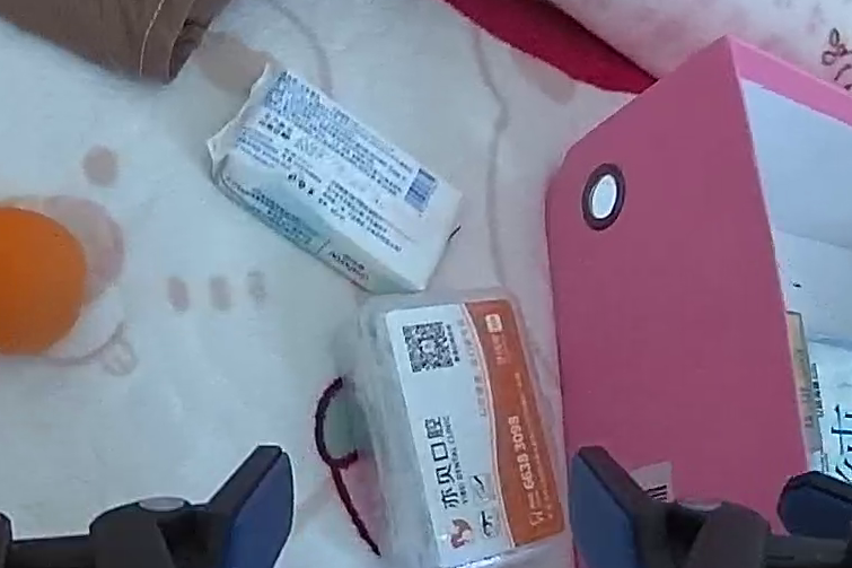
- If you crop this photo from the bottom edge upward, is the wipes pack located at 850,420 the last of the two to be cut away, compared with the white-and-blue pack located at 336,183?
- No
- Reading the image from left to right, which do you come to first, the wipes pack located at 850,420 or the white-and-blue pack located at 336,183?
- The white-and-blue pack
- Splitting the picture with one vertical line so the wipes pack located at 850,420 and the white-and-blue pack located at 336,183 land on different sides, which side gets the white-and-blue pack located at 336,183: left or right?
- Left
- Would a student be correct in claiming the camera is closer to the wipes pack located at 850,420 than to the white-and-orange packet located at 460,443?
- No
